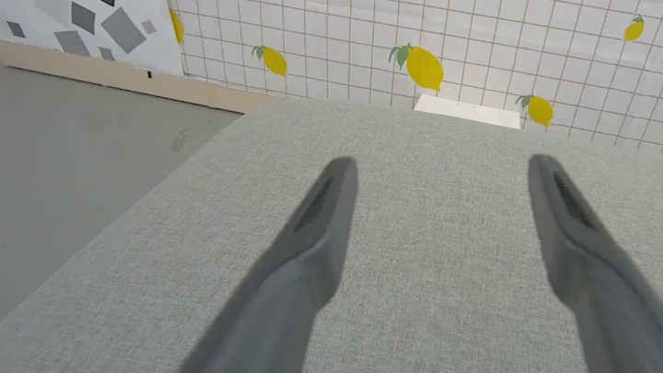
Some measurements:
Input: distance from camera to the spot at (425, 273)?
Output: ~0.264 meters
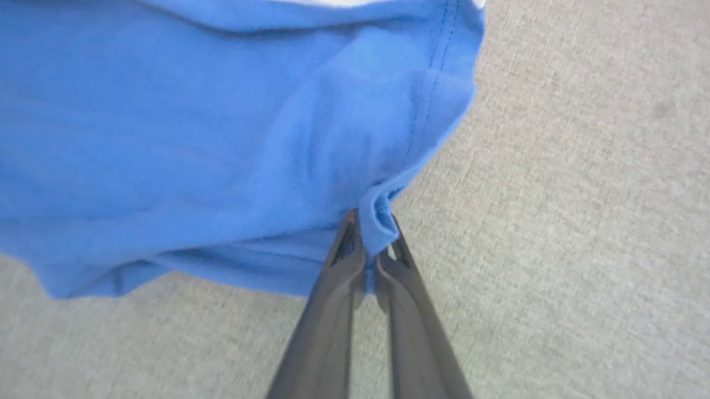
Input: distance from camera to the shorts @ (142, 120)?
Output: ~0.129 meters
